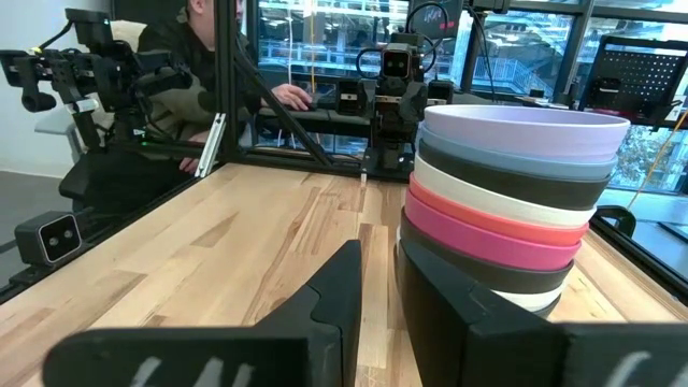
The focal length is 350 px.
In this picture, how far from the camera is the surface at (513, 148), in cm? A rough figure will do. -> 22 cm, roughly.
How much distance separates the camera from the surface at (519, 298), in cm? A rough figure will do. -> Close to 25 cm.
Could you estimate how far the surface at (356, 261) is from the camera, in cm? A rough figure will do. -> The surface at (356, 261) sits about 9 cm away.
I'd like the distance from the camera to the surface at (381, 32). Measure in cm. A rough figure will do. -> The surface at (381, 32) sits about 346 cm away.
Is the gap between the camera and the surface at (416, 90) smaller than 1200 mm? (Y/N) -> Y
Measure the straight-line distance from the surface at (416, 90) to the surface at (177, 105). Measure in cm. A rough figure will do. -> My estimate is 67 cm.
